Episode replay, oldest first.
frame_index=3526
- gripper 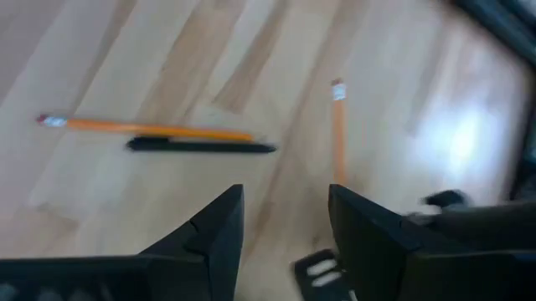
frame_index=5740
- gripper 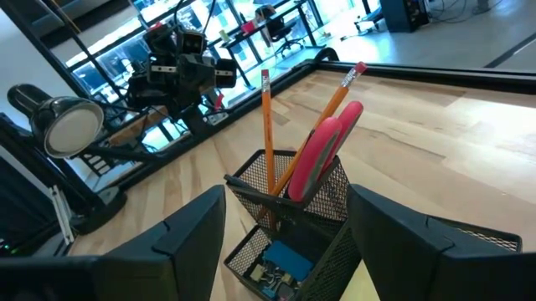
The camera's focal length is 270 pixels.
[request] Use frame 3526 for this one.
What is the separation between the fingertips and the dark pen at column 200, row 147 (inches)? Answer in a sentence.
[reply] The Euclidean distance from the gripper fingertips to the dark pen at column 200, row 147 is 6.8 inches.
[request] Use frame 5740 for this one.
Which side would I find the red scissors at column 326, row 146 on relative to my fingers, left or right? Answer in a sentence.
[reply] With respect to the fingers, the red scissors at column 326, row 146 is located on the right.
